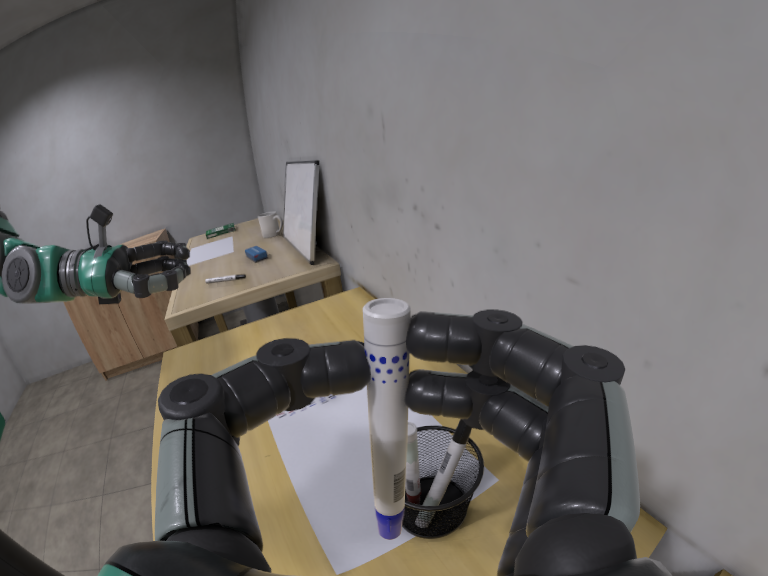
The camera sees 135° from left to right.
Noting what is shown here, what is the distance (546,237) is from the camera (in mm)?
296

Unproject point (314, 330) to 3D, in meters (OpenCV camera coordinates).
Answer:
(-0.145, 0.088, 0.663)

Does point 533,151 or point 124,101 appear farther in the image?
point 124,101

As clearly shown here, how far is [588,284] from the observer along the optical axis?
265mm

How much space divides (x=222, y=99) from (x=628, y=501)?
2.518 m

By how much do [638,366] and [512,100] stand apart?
28.3 centimetres

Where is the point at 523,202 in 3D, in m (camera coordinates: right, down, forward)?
(0.144, -0.089, 0.309)

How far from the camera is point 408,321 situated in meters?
0.100

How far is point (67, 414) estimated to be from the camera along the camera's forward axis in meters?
1.313

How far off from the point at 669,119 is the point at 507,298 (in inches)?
10.62

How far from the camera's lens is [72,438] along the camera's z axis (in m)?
1.146

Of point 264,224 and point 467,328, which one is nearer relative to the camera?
point 467,328

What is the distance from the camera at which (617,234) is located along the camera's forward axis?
22.4cm

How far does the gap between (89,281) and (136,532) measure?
1290 mm

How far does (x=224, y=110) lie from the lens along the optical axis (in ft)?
6.079

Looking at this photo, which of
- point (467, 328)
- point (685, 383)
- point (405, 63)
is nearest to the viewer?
point (467, 328)

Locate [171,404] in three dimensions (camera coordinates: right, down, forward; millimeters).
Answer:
(-56, 31, 70)

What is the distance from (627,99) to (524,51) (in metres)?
0.113

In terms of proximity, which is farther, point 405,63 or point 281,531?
point 405,63

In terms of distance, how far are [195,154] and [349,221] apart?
1.822m

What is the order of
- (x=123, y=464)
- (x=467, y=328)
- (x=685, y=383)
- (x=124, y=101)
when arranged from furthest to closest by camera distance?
(x=124, y=101) > (x=123, y=464) > (x=685, y=383) > (x=467, y=328)

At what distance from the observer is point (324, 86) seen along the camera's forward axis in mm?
654

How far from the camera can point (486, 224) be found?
0.369 metres
